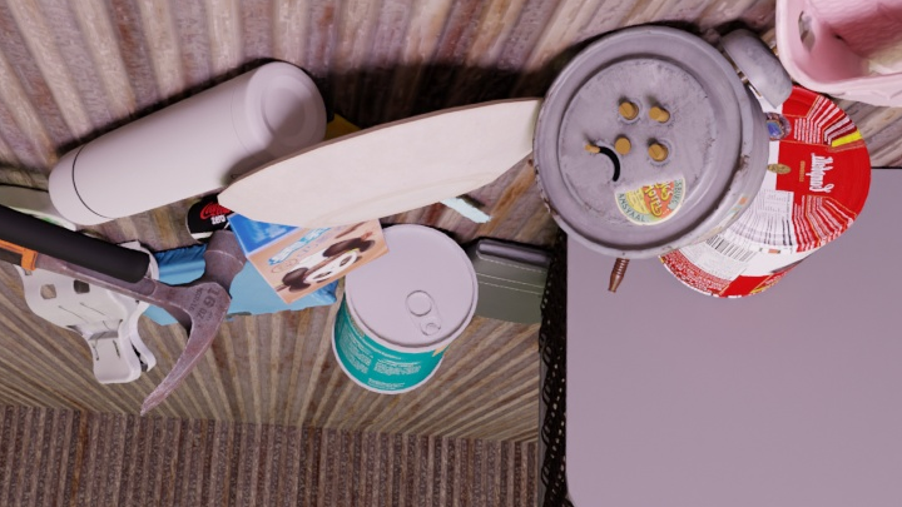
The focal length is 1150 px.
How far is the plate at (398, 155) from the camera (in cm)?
61.2
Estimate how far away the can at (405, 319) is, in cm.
92.2
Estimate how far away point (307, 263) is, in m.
0.766
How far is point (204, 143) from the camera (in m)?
0.636
